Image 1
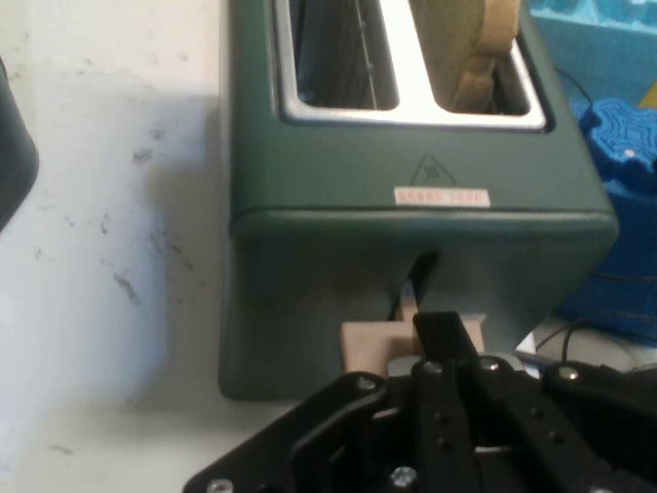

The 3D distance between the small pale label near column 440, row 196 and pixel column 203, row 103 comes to 260mm.
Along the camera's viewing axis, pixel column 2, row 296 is 314mm out.
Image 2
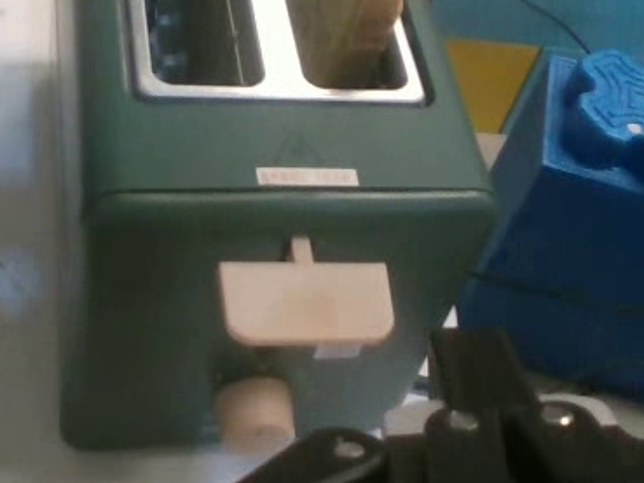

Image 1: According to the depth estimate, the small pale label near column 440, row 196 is 190mm from the camera.
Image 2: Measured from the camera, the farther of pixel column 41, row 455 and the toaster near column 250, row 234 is pixel column 41, row 455.
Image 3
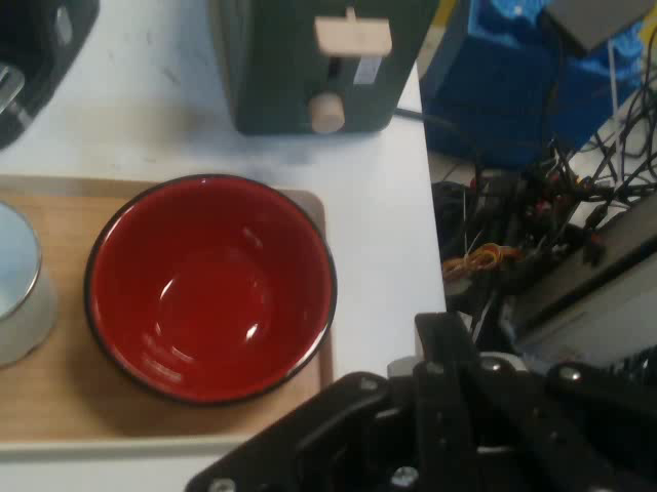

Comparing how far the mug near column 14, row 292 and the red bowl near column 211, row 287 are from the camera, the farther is the red bowl.
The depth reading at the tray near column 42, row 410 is 394mm.
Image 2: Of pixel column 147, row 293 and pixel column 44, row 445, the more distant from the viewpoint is pixel column 44, row 445.
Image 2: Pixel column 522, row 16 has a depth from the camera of 1237mm.
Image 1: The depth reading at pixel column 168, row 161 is 378mm.
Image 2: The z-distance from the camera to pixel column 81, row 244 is 299mm.
